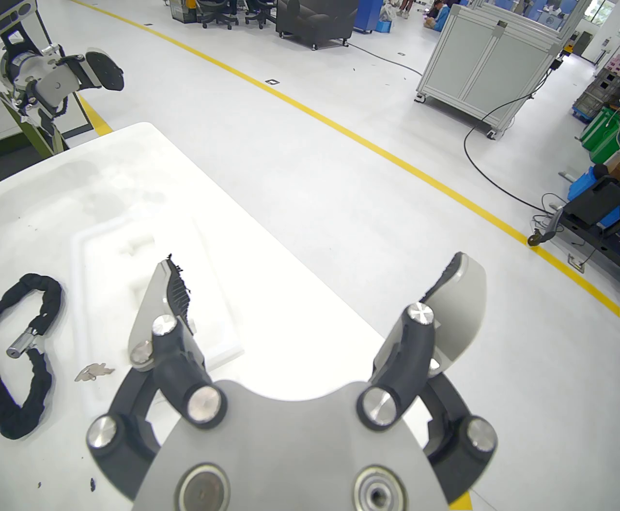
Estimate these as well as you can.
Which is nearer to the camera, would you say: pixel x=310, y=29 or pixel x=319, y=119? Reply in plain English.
Closer: pixel x=319, y=119
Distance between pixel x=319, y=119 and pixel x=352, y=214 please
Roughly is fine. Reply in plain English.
Roughly 107 centimeters in a straight line.
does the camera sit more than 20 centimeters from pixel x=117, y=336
yes
